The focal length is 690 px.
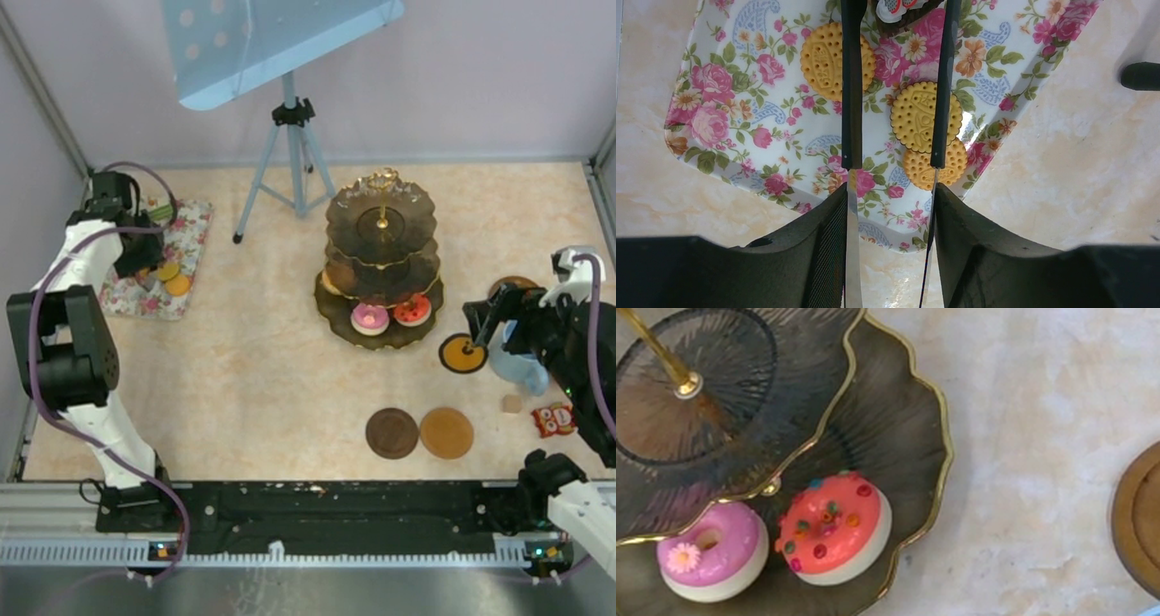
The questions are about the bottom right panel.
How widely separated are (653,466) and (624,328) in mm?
95

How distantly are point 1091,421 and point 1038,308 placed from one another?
9.4 cm

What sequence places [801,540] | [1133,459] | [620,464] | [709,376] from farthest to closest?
[1133,459], [801,540], [709,376], [620,464]

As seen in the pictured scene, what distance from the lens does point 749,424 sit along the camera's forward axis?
1.082 ft

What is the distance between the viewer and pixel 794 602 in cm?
39.3

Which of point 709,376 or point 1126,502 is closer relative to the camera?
point 709,376

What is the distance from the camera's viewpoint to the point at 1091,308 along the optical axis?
0.476 meters

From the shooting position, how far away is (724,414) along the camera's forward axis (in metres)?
0.341

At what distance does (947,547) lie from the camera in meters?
0.415

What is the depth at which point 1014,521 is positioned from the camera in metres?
0.414

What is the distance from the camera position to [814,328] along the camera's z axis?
13.20 inches

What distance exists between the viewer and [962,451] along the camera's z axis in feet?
1.457

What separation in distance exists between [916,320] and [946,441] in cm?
12.9

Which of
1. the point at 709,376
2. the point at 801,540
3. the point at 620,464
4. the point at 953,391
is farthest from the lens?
the point at 953,391

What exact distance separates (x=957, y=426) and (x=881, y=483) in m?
0.072

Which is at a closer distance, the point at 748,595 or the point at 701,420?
the point at 701,420

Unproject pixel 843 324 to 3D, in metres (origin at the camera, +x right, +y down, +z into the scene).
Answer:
(-0.021, -0.061, 0.322)

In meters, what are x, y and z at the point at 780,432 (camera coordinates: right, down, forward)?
(-0.049, -0.013, 0.312)

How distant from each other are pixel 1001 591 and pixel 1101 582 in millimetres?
54

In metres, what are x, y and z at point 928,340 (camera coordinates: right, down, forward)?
(0.026, -0.082, 0.492)

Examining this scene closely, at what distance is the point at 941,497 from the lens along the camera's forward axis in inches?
16.96

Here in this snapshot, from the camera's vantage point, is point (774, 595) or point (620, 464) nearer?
point (620, 464)

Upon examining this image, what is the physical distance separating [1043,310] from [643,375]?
26.6 centimetres
